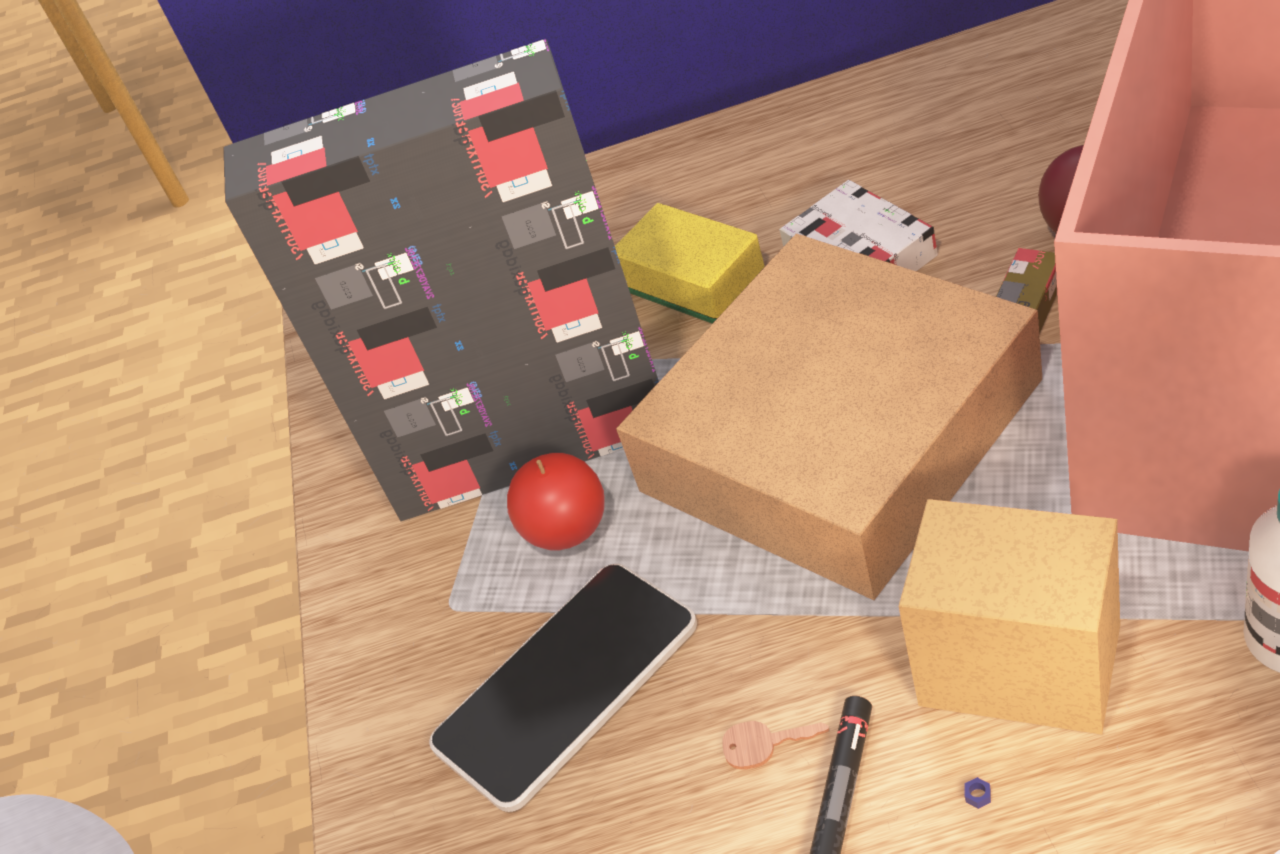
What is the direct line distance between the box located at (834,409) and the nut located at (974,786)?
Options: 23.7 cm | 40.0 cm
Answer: 23.7 cm
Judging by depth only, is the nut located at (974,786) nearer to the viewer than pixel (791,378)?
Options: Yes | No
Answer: Yes
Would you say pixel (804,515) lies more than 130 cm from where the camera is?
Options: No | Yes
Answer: No
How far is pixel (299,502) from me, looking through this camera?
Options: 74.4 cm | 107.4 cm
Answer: 107.4 cm
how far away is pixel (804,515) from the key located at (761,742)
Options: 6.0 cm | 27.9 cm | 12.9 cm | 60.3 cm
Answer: 12.9 cm
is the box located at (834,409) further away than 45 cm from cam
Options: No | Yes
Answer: Yes
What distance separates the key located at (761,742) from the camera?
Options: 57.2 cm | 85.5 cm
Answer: 85.5 cm
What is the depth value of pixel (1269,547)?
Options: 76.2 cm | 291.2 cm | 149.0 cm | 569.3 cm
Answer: 76.2 cm
